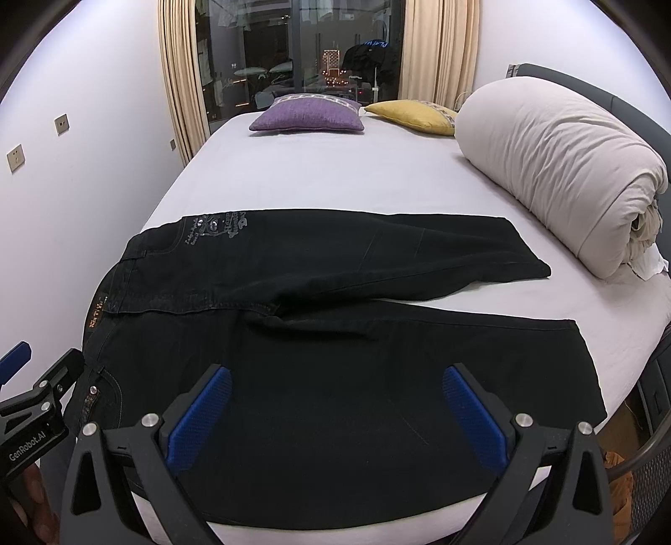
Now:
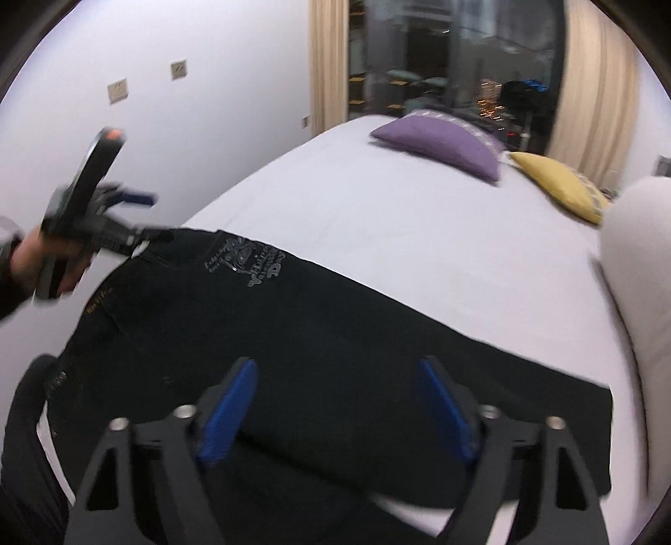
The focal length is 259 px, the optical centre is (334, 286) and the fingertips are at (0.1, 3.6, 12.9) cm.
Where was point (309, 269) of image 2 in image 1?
[266, 213]
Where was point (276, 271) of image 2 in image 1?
[244, 223]
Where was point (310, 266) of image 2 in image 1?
[265, 212]
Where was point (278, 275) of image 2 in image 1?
[247, 224]
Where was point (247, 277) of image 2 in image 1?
[225, 235]
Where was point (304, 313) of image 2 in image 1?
[280, 234]
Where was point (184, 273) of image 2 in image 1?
[171, 253]
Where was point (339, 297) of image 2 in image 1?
[297, 219]
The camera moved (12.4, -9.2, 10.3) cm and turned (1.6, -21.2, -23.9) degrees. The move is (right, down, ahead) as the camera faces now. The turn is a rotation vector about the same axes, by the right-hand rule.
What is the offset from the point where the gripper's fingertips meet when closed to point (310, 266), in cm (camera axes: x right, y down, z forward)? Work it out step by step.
In image 1: (265, 212)
Lens distortion: small
Without the rotation = (265, 212) rotated by (-1.6, 21.2, 23.9) degrees = (394, 219)
Shift in x = 394 - 310 = 84 px
Pixels from centre = 394 - 334 = 60 px
Depth = (focal length × move right - pixels from centre × move ahead) / shift = (259 × 12.4 - 60 × 10.3) / 84 = (3211.6 - 618) / 84 = 2593.6 / 84 = 30.9 cm
Right of the camera = (x - centre x) × depth / focal length = (310 - 334) × 30.9 / 259 = -2.9 cm
Down from the camera = (y - centre y) × depth / focal length = (266 - 286) × 30.9 / 259 = -2.4 cm
Offset = (right, down, depth) - fingertips = (-2.9, -2.4, 30.9) - (0.1, 3.6, 12.9) = (-3.0, -6.0, 18.0) cm
Between the fingers? no
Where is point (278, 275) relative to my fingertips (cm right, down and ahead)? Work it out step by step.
In image 1: (247, 224)
Lens distortion: small
Without the rotation = (247, 224) rotated by (-1.6, 21.2, 23.9) degrees = (373, 224)
Shift in x = 373 - 278 = 95 px
Pixels from centre = 373 - 334 = 39 px
Depth = (focal length × move right - pixels from centre × move ahead) / shift = (259 × 12.4 - 39 × 10.3) / 95 = (3211.6 - 401.7) / 95 = 2809.9 / 95 = 29.6 cm
Right of the camera ≈ -6.6 cm
Down from the camera ≈ -1.3 cm
Offset = (right, down, depth) - fingertips = (-6.6, -1.3, 29.6) - (0.1, 3.6, 12.9) = (-6.7, -4.9, 16.7) cm
Between the fingers? no
